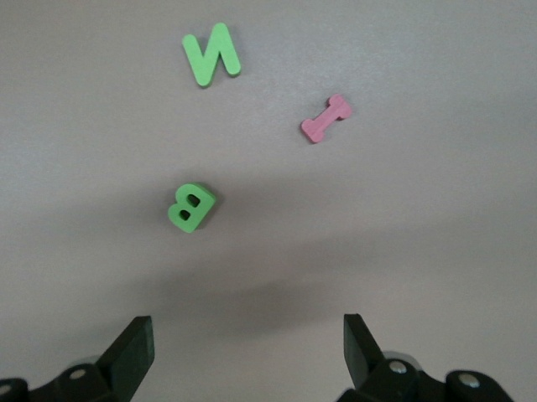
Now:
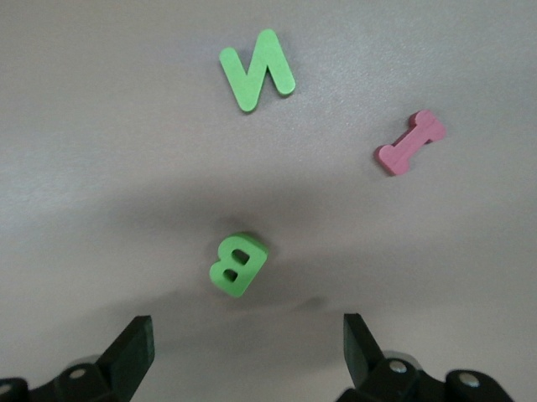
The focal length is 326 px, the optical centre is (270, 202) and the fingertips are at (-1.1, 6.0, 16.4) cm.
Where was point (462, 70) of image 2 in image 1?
[367, 66]
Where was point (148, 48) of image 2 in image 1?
[125, 29]
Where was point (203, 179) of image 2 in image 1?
[166, 138]
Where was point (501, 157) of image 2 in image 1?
[394, 134]
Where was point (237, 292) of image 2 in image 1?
[190, 228]
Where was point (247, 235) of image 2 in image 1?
[199, 184]
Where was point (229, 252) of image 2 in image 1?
[184, 196]
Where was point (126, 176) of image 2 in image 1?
[103, 132]
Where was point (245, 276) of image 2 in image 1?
[196, 216]
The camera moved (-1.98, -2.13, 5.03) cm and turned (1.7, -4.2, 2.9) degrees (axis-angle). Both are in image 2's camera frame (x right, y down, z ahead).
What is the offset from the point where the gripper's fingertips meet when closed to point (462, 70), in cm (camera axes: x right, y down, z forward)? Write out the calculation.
Match in image 1: (367, 66)
Lens distortion: small
Corrected for the turn = (367, 66) rotated by (-1.7, 4.2, -2.9) degrees = (385, 69)
Shift in x = 385 − 462 = -77 px
Pixels from centre = 385 − 270 = 115 px
Depth = (focal length × move right − pixels from centre × move ahead) ÷ shift = (326 × (-1.98) − 115 × 5.03) ÷ (-77) = (-645.48 − 578.45) ÷ (-77) = -1223.93 ÷ (-77) = 15.9 cm
Right of the camera ≈ 9.6 cm
Down from the camera ≈ -6.5 cm
Offset = (right, down, depth) − fingertips = (9.6, -6.5, 15.9) − (-1.1, 6.0, 16.4) = (10.7, -12.5, -0.5) cm
If I closed now, would that point be between the fingertips? no
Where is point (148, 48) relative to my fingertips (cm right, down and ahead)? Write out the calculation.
Match in image 1: (125, 29)
Lens distortion: small
Corrected for the turn = (125, 29) rotated by (-1.7, 4.2, -2.9) degrees = (147, 53)
Shift in y = 53 − 48 = 5 px, too small to triangulate
Estimated depth ≈ 16.2 cm
Right of the camera ≈ -6.1 cm
Down from the camera ≈ -7.8 cm
Offset = (right, down, depth) − fingertips = (-6.1, -7.8, 16.2) − (-1.1, 6.0, 16.4) = (-5.0, -13.8, -0.2) cm
If I closed now, would that point be between the fingertips? no
